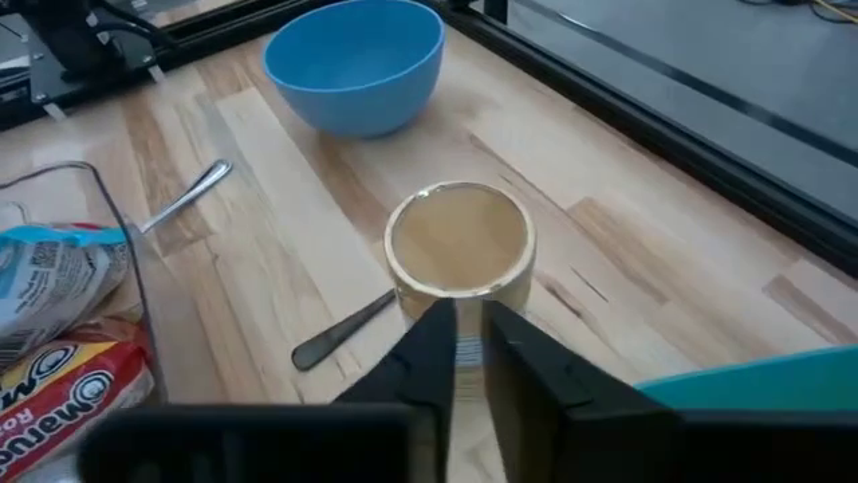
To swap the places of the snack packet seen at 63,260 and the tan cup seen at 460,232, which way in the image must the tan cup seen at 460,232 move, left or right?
left

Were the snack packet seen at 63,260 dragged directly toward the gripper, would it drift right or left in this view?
right

